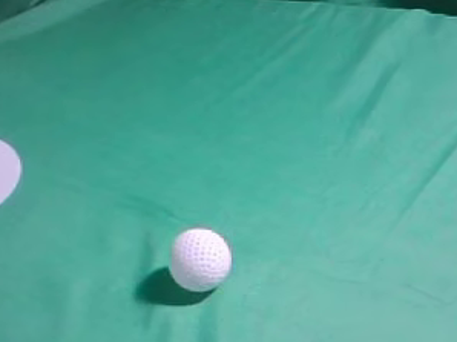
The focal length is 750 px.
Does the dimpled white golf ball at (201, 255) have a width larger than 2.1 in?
nope
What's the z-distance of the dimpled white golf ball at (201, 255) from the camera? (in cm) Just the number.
46.2
